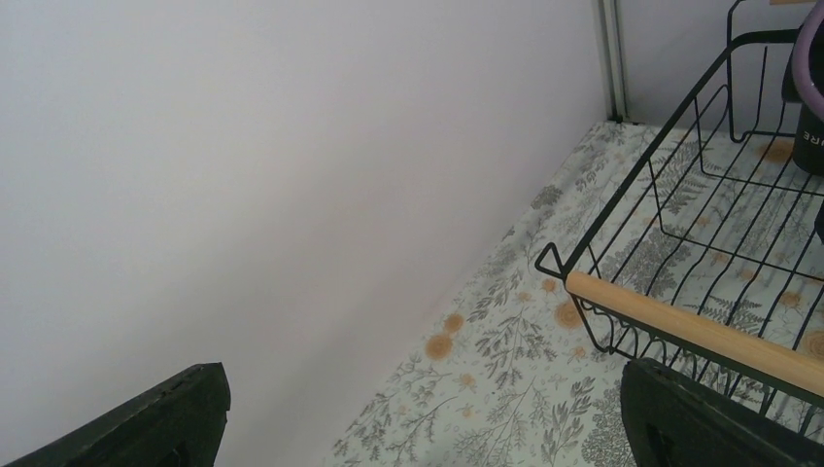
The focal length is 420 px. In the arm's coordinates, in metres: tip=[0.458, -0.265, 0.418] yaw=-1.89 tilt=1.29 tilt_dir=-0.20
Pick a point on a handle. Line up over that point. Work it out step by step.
Handle: pixel (771, 359)
Going straight down, the gripper lands: below the image
Error right in the image ~ 0.137 m
Error up in the image ~ 0.085 m
Image right, in the arm's axes = (cos(yaw), sin(yaw)) = (cos(-1.89), sin(-1.89)) = (-0.314, -0.949)
Image up, in the arm's axes = (-sin(yaw), cos(yaw)) = (0.949, -0.314)
Move = error right * image right + error up * image up = 0.137 * (-0.314, -0.949) + 0.085 * (0.949, -0.314) = (0.038, -0.157) m
Target = tip + move = (0.458, -0.265) + (0.038, -0.157) = (0.496, -0.422) m
Distance to move = sqrt(0.038**2 + (-0.157)**2) = 0.162 m
Lined up before the move (within 0.02 m)? 0.162 >= 0.02, so no
